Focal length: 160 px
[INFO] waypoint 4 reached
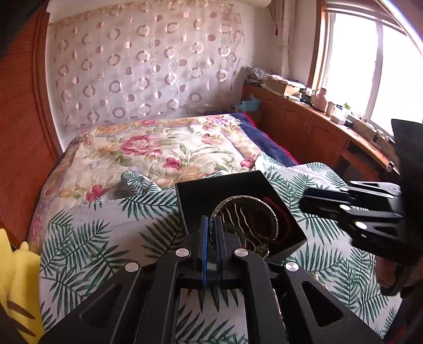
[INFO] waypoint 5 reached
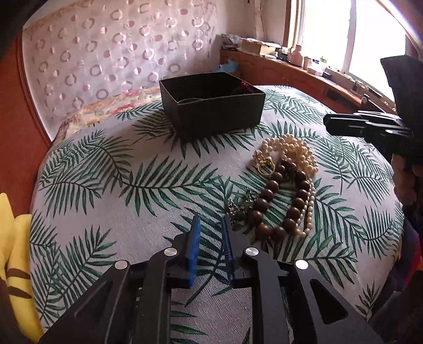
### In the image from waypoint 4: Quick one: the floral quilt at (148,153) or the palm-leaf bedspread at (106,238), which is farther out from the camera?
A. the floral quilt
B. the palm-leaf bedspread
A

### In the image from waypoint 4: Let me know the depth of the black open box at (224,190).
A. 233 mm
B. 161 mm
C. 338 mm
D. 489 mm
A

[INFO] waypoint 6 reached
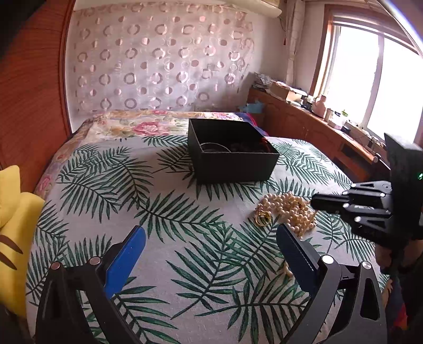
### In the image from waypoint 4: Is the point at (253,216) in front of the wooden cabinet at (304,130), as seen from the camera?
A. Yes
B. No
A

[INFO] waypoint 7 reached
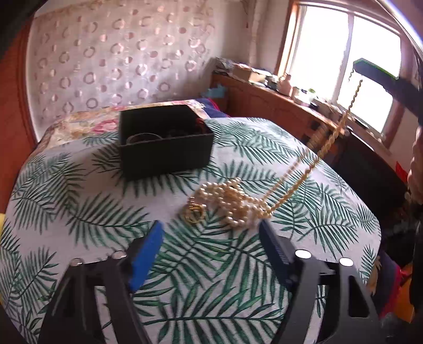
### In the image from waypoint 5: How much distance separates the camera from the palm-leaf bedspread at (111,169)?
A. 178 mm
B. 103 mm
A

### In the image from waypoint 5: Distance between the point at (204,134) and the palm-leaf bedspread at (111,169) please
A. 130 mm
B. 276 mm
A

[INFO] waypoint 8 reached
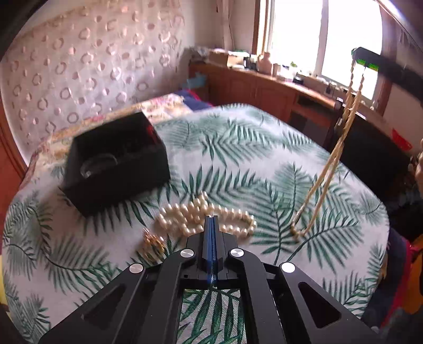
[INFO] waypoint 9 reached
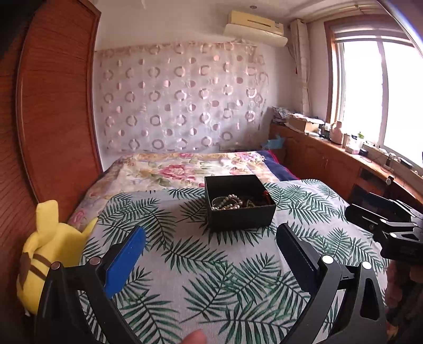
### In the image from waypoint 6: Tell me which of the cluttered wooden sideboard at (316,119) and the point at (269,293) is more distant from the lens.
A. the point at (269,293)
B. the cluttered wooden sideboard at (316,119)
B

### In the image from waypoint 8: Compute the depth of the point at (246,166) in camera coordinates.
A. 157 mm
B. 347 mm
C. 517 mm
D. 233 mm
D

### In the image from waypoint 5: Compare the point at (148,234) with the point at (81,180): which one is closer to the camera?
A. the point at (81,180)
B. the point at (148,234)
B

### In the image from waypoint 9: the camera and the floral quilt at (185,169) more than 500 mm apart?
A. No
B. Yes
B

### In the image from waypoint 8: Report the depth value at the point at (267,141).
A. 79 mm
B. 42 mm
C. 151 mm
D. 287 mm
D

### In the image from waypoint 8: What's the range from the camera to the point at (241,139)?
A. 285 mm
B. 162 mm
A

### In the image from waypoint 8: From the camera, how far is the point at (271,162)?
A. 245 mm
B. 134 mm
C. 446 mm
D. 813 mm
A

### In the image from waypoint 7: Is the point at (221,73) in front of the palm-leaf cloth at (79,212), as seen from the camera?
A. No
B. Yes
A

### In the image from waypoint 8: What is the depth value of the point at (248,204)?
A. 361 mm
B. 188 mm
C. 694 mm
B

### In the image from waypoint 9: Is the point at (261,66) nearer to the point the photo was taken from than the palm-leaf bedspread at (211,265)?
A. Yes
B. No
B

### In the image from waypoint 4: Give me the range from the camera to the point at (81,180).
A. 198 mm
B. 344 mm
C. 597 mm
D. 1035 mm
C

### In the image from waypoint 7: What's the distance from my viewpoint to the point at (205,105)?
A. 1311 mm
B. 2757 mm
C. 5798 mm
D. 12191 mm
A

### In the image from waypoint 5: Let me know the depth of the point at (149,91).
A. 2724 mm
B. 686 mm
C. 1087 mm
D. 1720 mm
C

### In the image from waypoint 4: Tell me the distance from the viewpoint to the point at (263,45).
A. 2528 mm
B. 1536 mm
B

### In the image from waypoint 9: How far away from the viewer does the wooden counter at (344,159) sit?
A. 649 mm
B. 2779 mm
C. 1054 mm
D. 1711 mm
C

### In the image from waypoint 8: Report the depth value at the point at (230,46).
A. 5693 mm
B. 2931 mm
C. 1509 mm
C

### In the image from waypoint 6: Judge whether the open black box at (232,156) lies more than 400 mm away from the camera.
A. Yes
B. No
B

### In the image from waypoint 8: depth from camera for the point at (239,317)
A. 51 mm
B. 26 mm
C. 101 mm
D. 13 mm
C

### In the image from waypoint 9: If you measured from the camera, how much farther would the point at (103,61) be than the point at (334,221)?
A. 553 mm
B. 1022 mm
B

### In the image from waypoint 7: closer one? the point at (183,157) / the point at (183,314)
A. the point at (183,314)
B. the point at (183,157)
A

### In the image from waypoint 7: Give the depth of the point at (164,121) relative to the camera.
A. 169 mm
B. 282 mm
B

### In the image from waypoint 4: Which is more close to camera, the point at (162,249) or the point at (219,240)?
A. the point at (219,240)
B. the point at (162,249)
A

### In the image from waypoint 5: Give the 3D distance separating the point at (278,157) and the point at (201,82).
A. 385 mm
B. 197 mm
B

